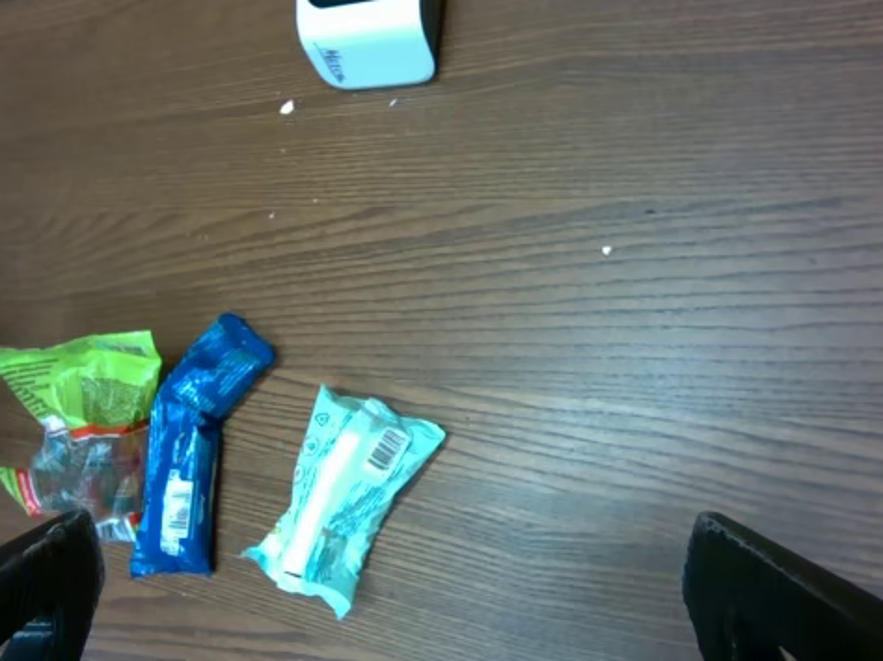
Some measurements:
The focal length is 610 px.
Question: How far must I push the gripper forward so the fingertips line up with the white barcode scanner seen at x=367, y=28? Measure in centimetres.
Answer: About 36.2cm.

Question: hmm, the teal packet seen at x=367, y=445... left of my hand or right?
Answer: Left.

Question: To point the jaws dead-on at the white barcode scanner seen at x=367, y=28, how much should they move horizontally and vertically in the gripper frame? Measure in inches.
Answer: Left: 0.6in, up: 3.3in.

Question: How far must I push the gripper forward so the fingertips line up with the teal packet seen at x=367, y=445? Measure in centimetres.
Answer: About 22.0cm.

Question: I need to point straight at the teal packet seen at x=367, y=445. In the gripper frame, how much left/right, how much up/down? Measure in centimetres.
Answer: Left: 1.4cm, down: 14.1cm.

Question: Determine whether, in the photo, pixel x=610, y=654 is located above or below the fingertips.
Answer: Below.

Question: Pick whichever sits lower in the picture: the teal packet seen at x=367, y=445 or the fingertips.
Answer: The fingertips.

